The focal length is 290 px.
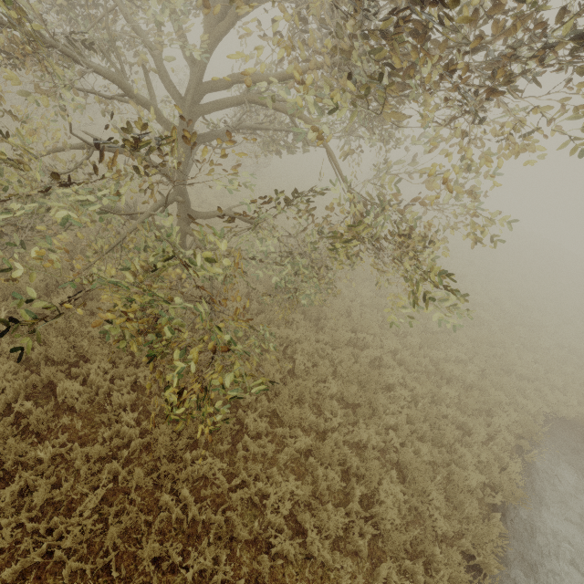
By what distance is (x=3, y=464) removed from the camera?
4812 millimetres

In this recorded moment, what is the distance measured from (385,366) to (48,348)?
8921 mm

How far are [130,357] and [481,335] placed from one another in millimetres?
12757

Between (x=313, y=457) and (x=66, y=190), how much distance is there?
21.3 ft

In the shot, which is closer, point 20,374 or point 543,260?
point 20,374

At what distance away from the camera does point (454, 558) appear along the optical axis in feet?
18.2

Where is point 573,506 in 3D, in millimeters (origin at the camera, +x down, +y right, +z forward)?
(5928, 7765, 8055)

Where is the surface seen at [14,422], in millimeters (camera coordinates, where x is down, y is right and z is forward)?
(2354, -5029, 5285)

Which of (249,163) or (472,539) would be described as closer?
(472,539)

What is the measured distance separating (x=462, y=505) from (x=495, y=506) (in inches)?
48.2

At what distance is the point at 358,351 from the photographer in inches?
371

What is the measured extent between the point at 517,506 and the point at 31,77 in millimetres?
23642

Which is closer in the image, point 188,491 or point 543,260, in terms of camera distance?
point 188,491

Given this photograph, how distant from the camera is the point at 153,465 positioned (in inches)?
216

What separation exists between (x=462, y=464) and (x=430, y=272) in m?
6.38

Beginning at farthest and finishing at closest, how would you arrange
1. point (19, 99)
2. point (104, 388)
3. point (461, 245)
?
point (461, 245), point (19, 99), point (104, 388)

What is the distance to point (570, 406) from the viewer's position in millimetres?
11367

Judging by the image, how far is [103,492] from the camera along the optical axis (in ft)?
15.1

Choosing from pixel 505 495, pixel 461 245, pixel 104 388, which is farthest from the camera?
pixel 461 245

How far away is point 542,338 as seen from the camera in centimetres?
1474

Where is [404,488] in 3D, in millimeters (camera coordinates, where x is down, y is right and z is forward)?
(4277, 2451, 6352)

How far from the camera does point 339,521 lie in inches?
215

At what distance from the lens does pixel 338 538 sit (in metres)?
5.39
